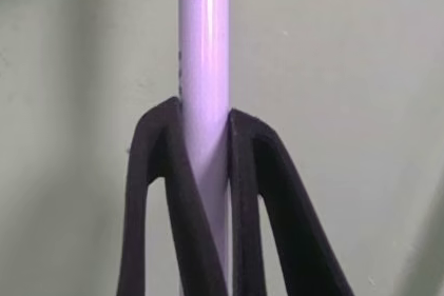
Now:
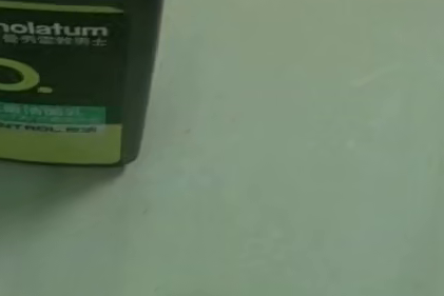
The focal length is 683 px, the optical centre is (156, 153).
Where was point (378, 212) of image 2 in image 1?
[403, 22]
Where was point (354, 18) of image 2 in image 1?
out of view
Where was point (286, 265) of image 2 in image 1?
[284, 71]
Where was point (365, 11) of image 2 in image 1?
out of view
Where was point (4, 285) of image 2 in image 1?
out of view
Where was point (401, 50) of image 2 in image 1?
out of view
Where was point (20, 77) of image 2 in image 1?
out of view
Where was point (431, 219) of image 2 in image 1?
out of view
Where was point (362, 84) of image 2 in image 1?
out of view
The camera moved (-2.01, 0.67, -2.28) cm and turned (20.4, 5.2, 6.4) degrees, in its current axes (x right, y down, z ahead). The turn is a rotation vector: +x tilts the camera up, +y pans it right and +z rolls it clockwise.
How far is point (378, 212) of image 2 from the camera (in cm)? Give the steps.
Same point in image 1: (403, 22)
Lens distortion: small
With the camera's turn undone = (403, 22) rotated by (-20.4, -5.2, -6.4) degrees = (330, 245)
Parallax in x = 330 - 378 = -48 px
Pixels from centre = 330 - 156 = 174 px
Depth = (focal length × move right - pixels from centre × move ahead) / parallax = (683 × (-2.01) - 174 × (-2.28)) / (-48) = (-1372.83 - (-396.72)) / (-48) = -976.11 / (-48) = 20.3 cm
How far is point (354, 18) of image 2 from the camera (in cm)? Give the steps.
Same point in image 1: out of view, so can't triangulate
Estimated depth ≈ 23.0 cm
